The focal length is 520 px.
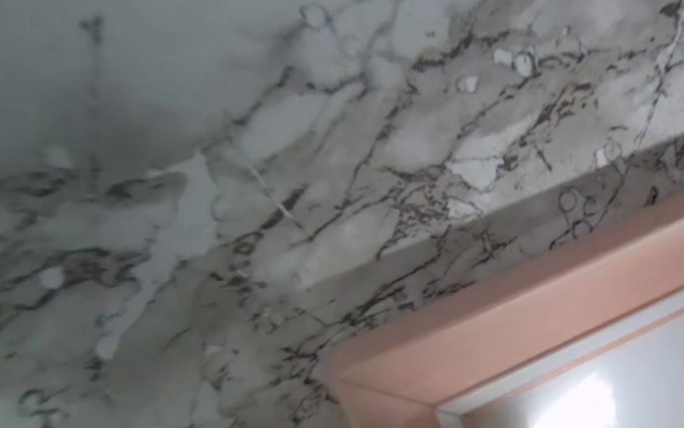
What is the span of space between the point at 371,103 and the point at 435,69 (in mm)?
16

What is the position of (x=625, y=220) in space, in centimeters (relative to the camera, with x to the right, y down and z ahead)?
(7.0, 0.0, 11.9)

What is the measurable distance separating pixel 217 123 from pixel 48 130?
30 mm

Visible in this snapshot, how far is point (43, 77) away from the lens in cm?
12.4

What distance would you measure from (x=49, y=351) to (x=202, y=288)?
0.107 feet

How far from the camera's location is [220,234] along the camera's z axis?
0.125 metres

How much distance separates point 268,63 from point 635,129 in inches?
3.34

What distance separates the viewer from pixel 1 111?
0.125 meters

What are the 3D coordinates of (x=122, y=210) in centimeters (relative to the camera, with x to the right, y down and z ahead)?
(-4.2, 0.1, 12.6)

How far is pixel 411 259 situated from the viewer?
0.123m

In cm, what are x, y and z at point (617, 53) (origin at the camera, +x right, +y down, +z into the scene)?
(6.5, -3.6, 11.9)

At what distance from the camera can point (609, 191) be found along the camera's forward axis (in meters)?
0.121

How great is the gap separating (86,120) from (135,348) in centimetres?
4.4

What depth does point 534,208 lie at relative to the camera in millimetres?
122

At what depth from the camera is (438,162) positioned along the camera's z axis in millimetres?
121

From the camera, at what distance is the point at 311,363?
126 mm

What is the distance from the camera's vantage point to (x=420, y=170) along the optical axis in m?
0.121
